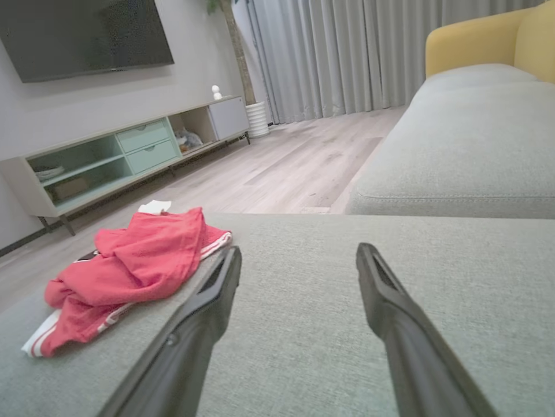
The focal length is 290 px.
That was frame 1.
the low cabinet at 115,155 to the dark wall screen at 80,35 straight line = 0.9 metres.
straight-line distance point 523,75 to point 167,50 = 2.6 metres.
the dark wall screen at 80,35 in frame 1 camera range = 2.1 metres.
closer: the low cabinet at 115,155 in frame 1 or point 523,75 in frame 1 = Point 523,75 in frame 1.
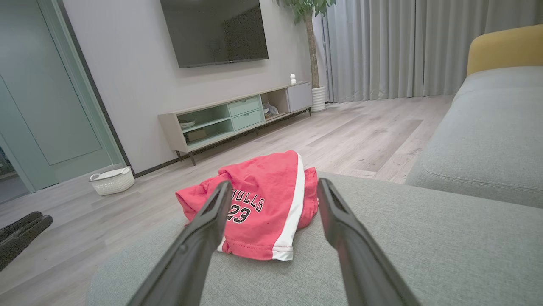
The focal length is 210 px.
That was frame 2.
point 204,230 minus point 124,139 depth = -1.8 metres.
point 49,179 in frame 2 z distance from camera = 2.0 metres.
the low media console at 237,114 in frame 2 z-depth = 2.3 metres.
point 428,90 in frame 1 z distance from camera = 1.4 metres.
